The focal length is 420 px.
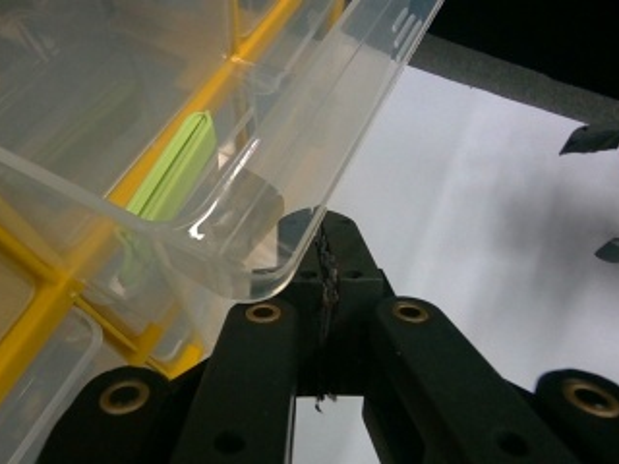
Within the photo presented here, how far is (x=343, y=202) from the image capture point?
406mm

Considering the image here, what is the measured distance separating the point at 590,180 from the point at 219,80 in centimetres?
41.3

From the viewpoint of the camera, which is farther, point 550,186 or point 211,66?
point 550,186

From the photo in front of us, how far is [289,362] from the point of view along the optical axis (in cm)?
6.3

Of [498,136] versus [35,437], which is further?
[498,136]

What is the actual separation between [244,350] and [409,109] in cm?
44.8

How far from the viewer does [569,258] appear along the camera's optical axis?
1.313 ft

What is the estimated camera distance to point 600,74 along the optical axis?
3.852 feet

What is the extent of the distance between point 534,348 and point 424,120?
24.8cm

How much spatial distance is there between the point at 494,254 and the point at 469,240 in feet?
0.080

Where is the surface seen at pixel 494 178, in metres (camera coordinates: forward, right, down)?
(0.435, 0.183, -0.053)

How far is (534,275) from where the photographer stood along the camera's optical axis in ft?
1.275

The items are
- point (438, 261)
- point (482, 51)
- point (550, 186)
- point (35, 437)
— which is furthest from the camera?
point (482, 51)

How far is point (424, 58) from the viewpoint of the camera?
127.9 cm

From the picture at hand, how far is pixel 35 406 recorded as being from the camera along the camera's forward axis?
0.420ft

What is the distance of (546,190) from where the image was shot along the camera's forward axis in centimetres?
43.4

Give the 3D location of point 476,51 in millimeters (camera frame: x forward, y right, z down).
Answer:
(1289, 493, -537)
